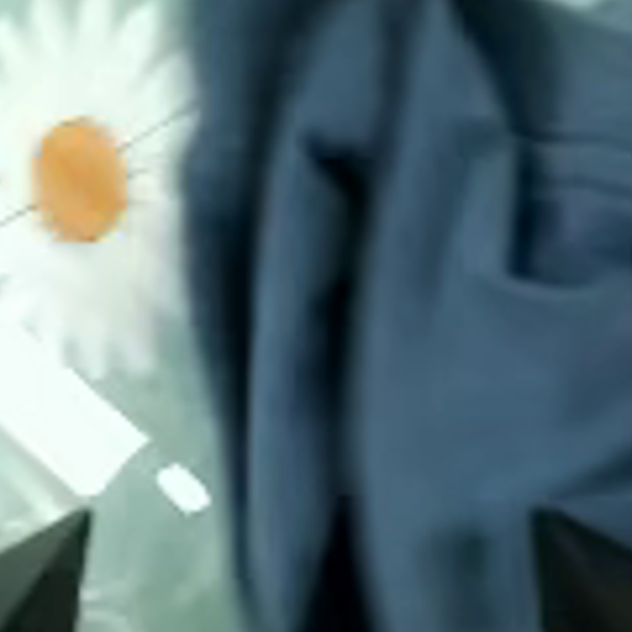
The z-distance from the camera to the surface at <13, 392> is 42.1 cm.
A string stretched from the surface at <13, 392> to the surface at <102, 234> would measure 7.0 cm.
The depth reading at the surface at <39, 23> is 40.2 cm.
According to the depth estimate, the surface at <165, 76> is 37.6 cm from the camera.
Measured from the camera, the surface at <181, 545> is 38.7 cm away.
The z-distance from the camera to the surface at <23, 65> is 40.7 cm.
